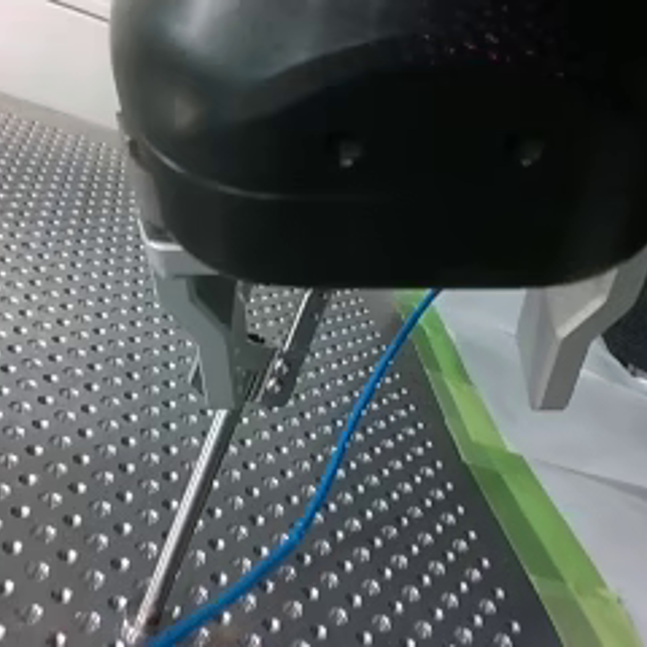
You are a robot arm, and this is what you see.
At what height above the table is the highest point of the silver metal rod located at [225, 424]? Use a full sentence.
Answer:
The top of the silver metal rod located at [225, 424] is 97 mm above the table.
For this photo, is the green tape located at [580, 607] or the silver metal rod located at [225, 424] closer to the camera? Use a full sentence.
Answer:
Comparing the green tape located at [580, 607] and the silver metal rod located at [225, 424], the smaller distance from the camera belongs to the silver metal rod.
